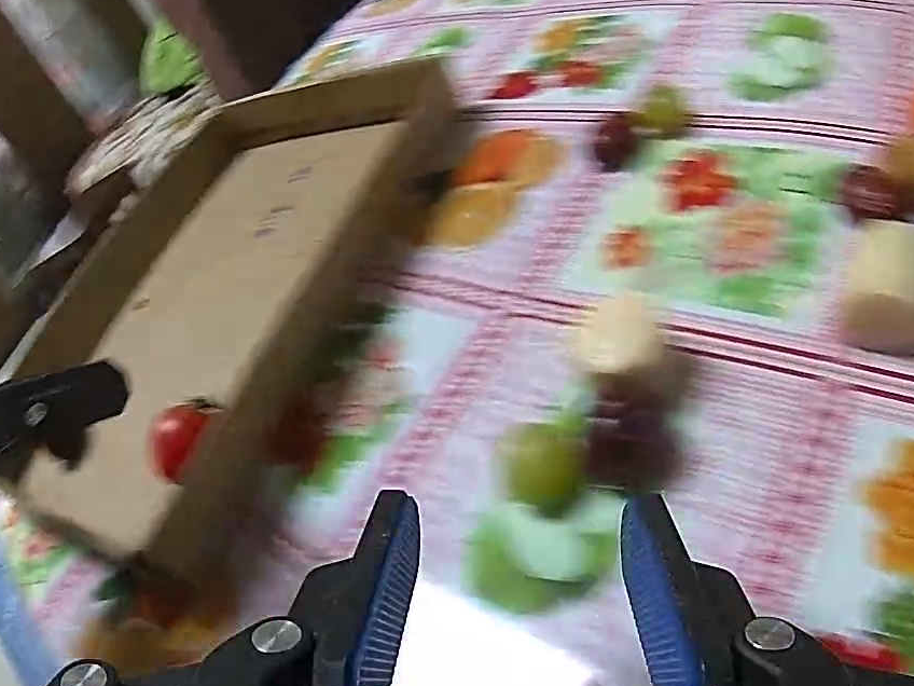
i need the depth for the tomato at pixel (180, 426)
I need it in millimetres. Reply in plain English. The tomato at pixel (180, 426) sits 227 mm from the camera.
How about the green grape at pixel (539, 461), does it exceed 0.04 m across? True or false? false
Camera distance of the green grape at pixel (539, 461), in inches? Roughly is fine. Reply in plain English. The range from the camera to the green grape at pixel (539, 461) is 7 in.
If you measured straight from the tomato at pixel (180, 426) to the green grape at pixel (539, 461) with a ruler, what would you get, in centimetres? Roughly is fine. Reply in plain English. Going straight from the tomato at pixel (180, 426) to the green grape at pixel (539, 461) covers 14 cm.
